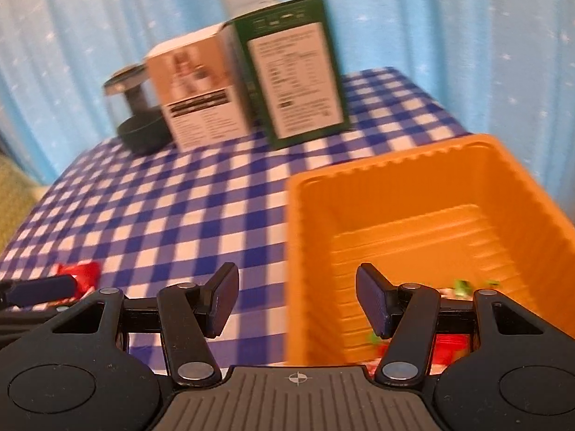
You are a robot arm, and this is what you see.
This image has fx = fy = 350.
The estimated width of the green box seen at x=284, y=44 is 12.8 cm.
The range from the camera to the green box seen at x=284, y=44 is 43.4 cm.
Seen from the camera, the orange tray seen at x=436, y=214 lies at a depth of 33.5 cm.
